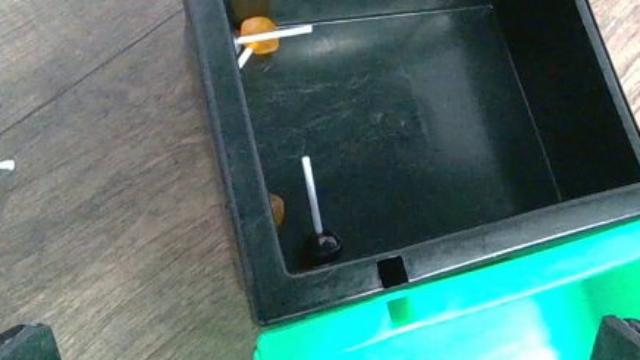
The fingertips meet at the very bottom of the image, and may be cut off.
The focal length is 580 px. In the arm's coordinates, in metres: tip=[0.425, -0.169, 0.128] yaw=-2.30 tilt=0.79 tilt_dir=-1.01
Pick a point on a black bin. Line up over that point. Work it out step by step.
Black bin: pixel (452, 102)
Going straight down, the gripper lands at: (282, 352)
Gap right in the image ≈ 0.088 m
Gap up in the image ≈ 0.099 m
Image right, in the arm's axes = (cos(yaw), sin(yaw)) = (cos(-2.30), sin(-2.30)) = (-0.666, -0.746)
Image up, in the arm's axes = (-sin(yaw), cos(yaw)) = (0.746, -0.666)
Move = gap right · image right + gap up · image up = 0.088 · (-0.666, -0.746) + 0.099 · (0.746, -0.666) = (0.015, -0.132) m
Target = tip + move = (0.425, -0.169) + (0.015, -0.132) = (0.440, -0.301) m
Length of the move = √(0.015² + (-0.132)²) = 0.133 m
Lined up before the move (within 0.02 m)? 0.133 ≥ 0.02, so no
